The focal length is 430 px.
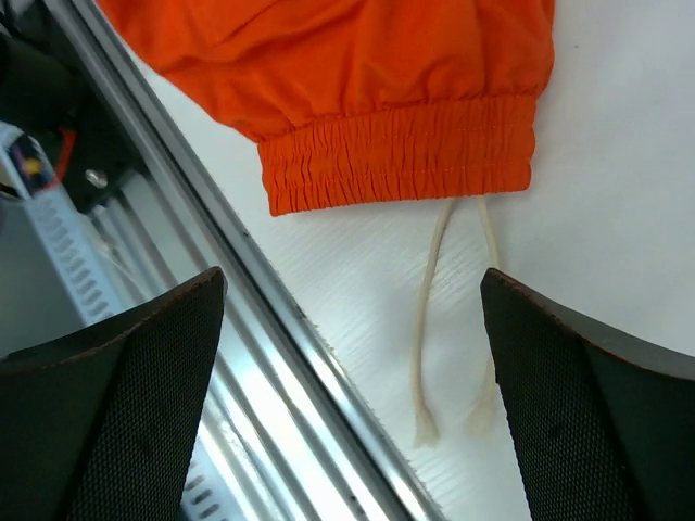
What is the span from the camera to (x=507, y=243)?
0.267 meters

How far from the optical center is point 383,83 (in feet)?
0.690

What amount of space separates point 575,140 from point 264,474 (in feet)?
1.004

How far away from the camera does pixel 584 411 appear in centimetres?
8.0

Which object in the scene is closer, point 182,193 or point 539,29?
point 539,29

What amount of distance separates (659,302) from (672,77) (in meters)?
0.142

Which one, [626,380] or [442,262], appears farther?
[442,262]

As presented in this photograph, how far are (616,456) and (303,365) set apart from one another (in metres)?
0.239

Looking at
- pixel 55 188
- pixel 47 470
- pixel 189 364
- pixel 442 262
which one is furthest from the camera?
pixel 55 188

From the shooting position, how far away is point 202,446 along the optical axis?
305 millimetres

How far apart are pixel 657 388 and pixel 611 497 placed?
0.025 metres

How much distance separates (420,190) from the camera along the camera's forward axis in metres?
0.234

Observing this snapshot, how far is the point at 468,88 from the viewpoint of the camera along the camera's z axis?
8.16 inches

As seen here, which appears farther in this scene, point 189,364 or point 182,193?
point 182,193

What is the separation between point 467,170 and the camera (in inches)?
8.87

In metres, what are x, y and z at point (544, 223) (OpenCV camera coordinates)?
(0.126, -0.026, 0.263)

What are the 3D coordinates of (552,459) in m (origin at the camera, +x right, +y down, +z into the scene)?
(0.047, 0.044, 0.093)

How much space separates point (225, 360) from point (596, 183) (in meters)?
0.281

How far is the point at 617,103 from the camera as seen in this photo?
0.262 m

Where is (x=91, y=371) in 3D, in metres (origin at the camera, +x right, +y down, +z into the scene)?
(-0.043, 0.018, 0.071)

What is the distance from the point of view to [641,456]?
6.5 centimetres

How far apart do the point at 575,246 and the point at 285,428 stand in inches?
8.86

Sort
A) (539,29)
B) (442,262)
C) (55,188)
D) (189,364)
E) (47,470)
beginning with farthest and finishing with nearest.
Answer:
(55,188) > (442,262) > (539,29) > (189,364) > (47,470)
